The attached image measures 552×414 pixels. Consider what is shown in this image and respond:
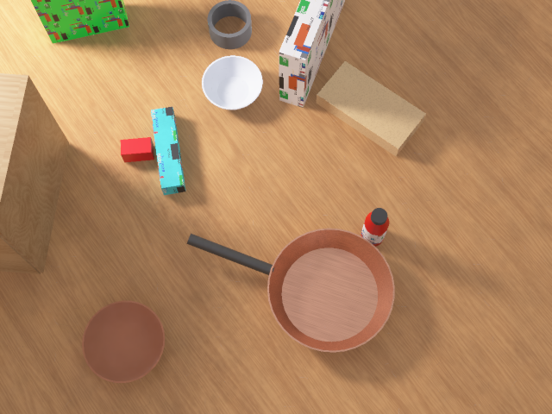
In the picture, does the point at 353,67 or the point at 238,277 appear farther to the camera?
the point at 353,67

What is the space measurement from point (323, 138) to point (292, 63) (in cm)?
19.7

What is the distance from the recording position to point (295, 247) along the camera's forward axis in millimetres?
1527

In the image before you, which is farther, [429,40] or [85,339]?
[429,40]

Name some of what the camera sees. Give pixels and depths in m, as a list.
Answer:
- box (370, 108): 1.620 m
- bottle (375, 226): 1.465 m

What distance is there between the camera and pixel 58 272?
5.064ft

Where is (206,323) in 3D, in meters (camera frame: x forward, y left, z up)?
(1.507, 0.133, -0.222)

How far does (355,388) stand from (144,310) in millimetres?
421

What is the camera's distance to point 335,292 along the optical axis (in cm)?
152.2

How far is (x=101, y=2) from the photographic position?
1.632m

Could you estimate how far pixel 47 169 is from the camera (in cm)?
151.5

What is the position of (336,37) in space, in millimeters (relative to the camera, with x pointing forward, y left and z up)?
(1724, -133, 371)

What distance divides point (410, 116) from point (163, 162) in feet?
1.683

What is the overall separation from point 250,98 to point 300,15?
224 mm

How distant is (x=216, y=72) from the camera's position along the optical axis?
1672mm

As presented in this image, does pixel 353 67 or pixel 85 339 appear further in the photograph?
pixel 353 67

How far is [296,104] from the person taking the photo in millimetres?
1662

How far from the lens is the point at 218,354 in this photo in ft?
4.875
